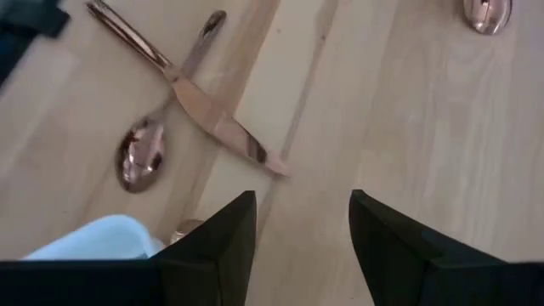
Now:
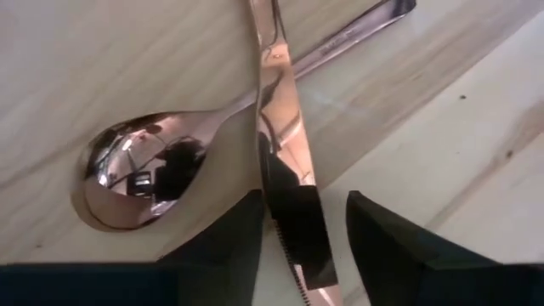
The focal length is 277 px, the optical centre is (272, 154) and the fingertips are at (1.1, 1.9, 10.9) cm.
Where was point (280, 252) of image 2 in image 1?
[230, 155]
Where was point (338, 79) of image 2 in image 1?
[212, 65]
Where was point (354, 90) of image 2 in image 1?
[222, 65]
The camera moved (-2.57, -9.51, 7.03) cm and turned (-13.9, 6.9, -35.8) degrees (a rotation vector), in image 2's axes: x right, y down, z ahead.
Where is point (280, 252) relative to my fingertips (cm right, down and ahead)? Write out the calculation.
Same point in image 1: (230, 155)
Lens distortion: small
With the camera's turn undone = (230, 155) rotated by (13.9, -6.9, 35.8) degrees = (224, 53)
Disparity in y = 53 − 252 = -199 px
Pixels from centre = 53 − 154 = -101 px
Depth = (focal length × move down − pixels from centre × move ahead) / disparity = (277 × (-9.51) − (-101) × 7.03) / (-199) = (-2634.27 − (-710.03)) / (-199) = -1924.24 / (-199) = 9.7 cm
Right of the camera = (x − centre x) × depth / focal length = (280 − 272) × 9.7 / 277 = 0.3 cm
Down from the camera = (y − centre y) × depth / focal length = (252 − 154) × 9.7 / 277 = 3.4 cm
Offset = (right, down, depth) − fingertips = (0.3, 3.4, 9.7) − (1.1, 1.9, 10.9) = (-0.8, 1.5, -1.2) cm
If I closed now, would that point be between the fingertips? maybe
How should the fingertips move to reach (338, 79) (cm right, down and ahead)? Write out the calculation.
Same point in image 1: (212, 65)
Lens distortion: small
With the camera's turn undone = (212, 65) rotated by (13.9, -6.9, 35.8) degrees = (265, -49)
Disparity in y = -49 − 79 = -128 px
Pixels from centre = -49 − 154 = -203 px
Depth = (focal length × move down − pixels from centre × move ahead) / disparity = (277 × (-9.51) − (-203) × 7.03) / (-128) = (-2634.27 − (-1427.09)) / (-128) = -1207.18 / (-128) = 9.4 cm
Right of the camera = (x − centre x) × depth / focal length = (338 − 272) × 9.4 / 277 = 2.2 cm
Down from the camera = (y − centre y) × depth / focal length = (79 − 154) × 9.4 / 277 = -2.5 cm
Offset = (right, down, depth) − fingertips = (2.2, -2.5, 9.4) − (1.1, 1.9, 10.9) = (1.1, -4.4, -1.5) cm
If I closed now, would that point be between the fingertips? no
